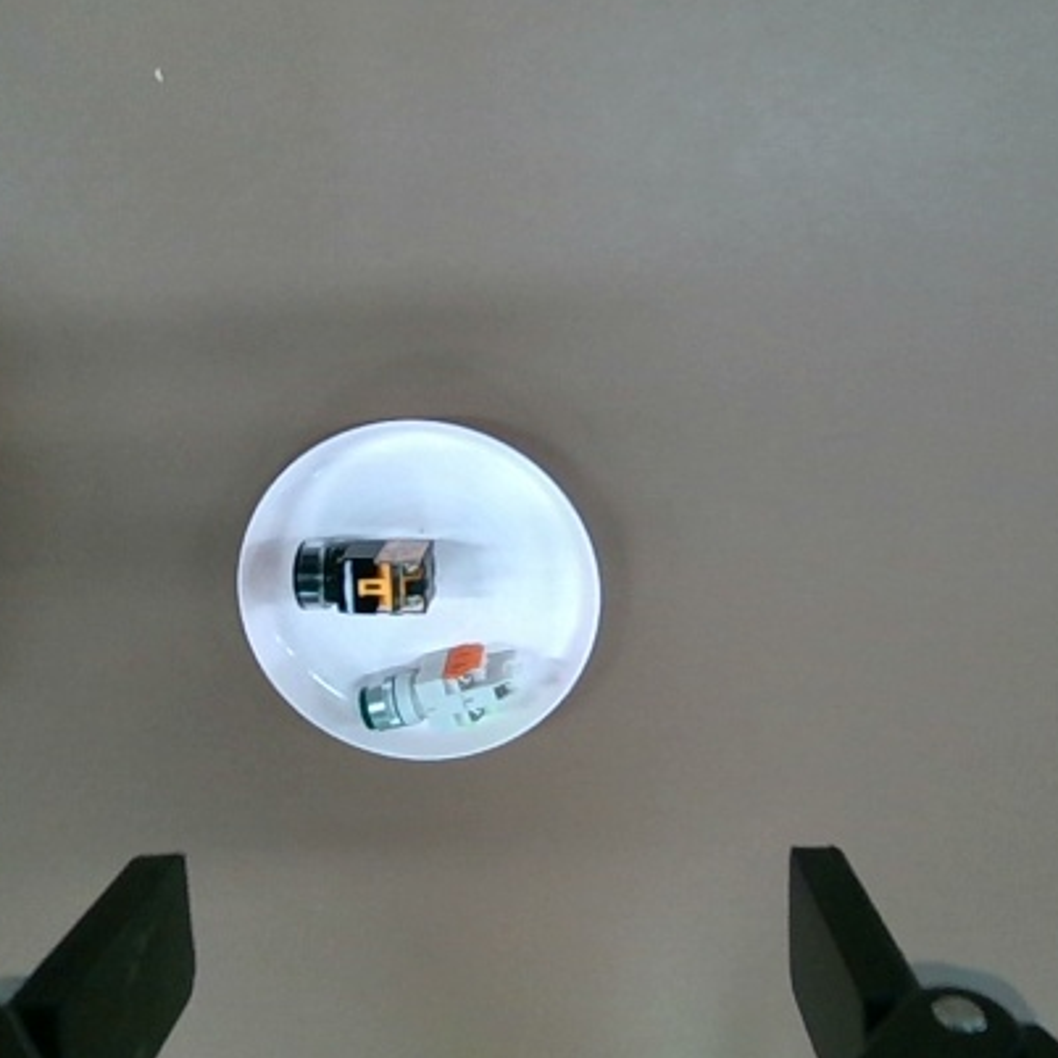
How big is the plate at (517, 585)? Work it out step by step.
Actual size ≈ 18.5 cm
Edges: (238, 590), (598, 590)
Size in pixels = 598 - 238 = 360 px
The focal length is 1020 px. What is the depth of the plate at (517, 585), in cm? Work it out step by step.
Distance = focal length × actual size / size in pixels = 1020 × 18.5 / 360 = 52.4 cm
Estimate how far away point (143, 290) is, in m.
0.499
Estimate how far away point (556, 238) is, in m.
0.488
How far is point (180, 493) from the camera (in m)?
0.527
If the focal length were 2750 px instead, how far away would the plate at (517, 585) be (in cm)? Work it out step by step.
Distance = focal length × actual size / size in pixels = 2750 × 18.5 / 360 = 141.3 cm
